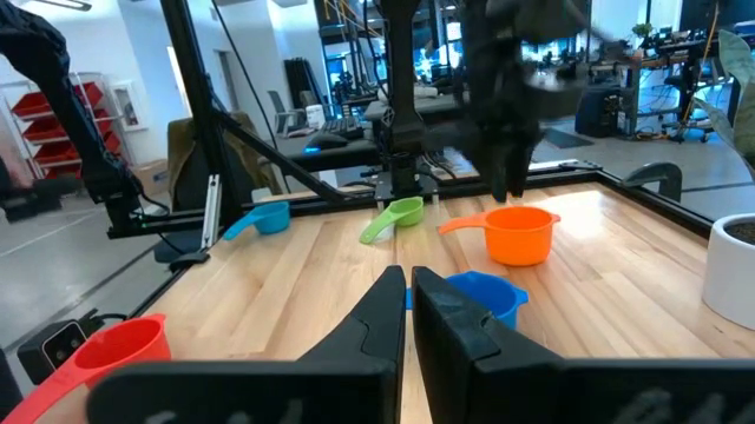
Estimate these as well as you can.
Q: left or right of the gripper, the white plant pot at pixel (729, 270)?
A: right
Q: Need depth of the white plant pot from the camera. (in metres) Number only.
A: 0.329
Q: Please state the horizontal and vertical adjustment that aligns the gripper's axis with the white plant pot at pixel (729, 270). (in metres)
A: right by 0.297, down by 0.105
